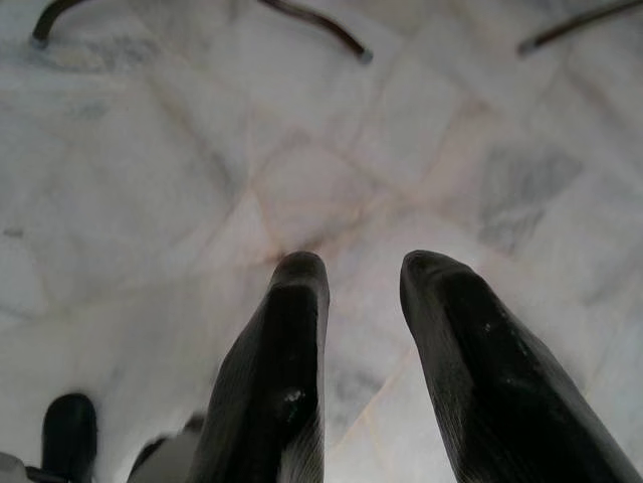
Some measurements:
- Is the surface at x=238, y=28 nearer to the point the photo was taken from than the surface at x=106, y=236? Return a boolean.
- false
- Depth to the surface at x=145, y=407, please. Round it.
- The camera is 63 cm from the surface at x=145, y=407.
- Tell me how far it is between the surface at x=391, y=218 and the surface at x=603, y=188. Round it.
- I'd say 45 cm.
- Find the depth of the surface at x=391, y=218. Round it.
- Its depth is about 74 cm.
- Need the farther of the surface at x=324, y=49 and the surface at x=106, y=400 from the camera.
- The surface at x=324, y=49, by depth.
